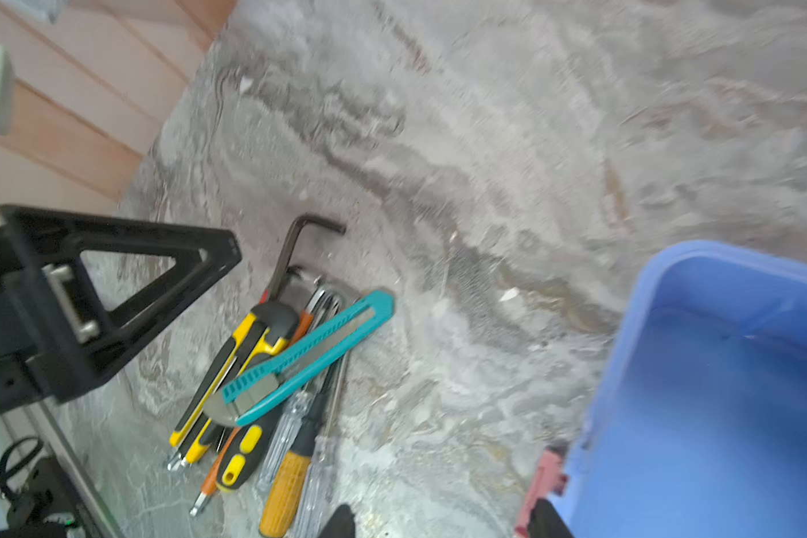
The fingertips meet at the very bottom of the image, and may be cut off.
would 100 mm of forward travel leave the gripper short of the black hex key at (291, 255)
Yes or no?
yes
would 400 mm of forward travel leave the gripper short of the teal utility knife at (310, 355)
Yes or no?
no
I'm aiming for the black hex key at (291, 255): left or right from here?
left
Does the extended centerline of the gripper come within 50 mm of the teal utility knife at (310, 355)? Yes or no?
no
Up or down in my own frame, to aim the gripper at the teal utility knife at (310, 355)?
down
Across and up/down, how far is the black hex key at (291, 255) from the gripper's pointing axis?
left 119 mm, down 25 mm
